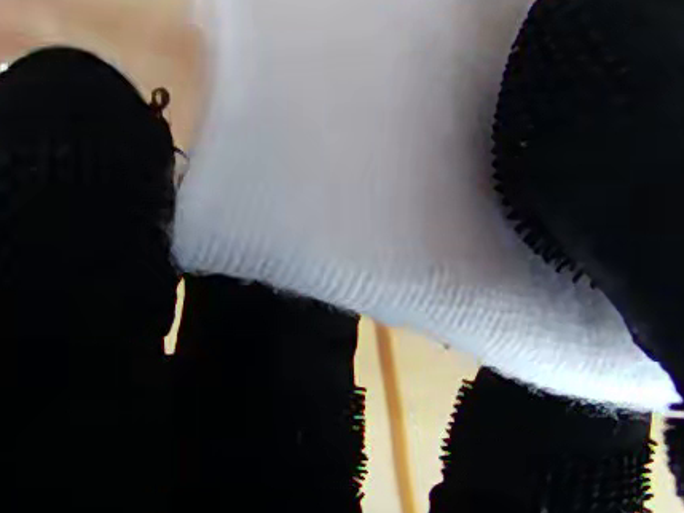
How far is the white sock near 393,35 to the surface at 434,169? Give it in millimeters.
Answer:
Roughly 16 millimetres in a straight line.
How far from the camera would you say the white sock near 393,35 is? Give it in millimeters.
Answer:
103 millimetres.
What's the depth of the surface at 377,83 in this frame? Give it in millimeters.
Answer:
Its depth is about 102 millimetres.
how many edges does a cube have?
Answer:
twelve edges
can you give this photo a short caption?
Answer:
white ribbed knit held by black fingers
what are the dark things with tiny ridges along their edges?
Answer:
they look like the black fingers of a gripper or glove.
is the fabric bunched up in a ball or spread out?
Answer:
it's spread out fairly flat, with its edge stretched between the dark fingers.
